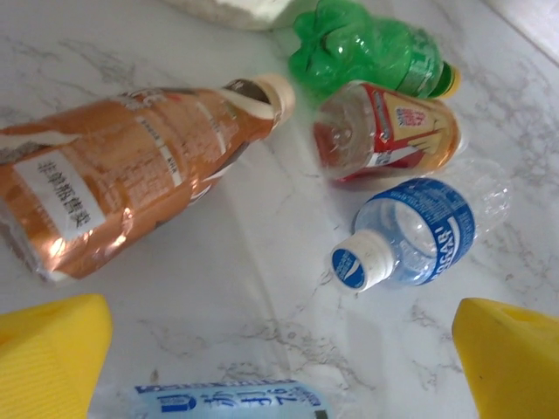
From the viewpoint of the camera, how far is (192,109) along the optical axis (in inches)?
5.89

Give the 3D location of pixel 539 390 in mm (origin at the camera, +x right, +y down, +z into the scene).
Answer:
(51, 36, 66)

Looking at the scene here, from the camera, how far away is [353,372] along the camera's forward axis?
217 mm

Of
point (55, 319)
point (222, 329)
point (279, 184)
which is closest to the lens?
point (55, 319)

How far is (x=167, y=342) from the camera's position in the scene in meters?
0.167

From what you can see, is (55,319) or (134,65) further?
(134,65)

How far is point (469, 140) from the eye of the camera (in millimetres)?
363

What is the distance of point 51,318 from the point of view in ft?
0.253

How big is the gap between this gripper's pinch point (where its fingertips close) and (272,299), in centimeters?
10.9

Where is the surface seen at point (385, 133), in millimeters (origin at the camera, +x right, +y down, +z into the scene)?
(64, -44, 203)

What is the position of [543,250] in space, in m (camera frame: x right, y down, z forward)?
(0.300, 0.049, 0.383)

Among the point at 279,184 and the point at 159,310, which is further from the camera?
the point at 279,184

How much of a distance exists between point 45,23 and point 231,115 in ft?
0.369

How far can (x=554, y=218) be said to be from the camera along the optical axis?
417mm

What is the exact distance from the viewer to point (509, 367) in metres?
0.074

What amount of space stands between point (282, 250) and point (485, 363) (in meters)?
0.140

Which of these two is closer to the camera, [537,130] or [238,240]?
[238,240]

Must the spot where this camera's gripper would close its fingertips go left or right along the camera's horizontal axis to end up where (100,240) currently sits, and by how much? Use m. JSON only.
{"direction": "left", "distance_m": 0.060}

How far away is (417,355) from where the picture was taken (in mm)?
247

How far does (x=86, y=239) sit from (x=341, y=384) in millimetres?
174

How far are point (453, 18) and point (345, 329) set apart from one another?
410 millimetres

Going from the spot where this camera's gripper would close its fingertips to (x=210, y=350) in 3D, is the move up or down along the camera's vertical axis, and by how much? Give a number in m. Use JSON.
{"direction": "down", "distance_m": 0.044}

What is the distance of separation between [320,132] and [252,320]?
0.443 feet

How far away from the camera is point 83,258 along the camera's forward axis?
0.111m

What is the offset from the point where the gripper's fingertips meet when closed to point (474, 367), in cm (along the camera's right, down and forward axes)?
(4.9, 1.1, -0.8)

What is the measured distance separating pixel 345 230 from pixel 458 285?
12.8 centimetres

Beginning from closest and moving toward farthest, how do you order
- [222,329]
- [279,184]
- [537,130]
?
[222,329] < [279,184] < [537,130]
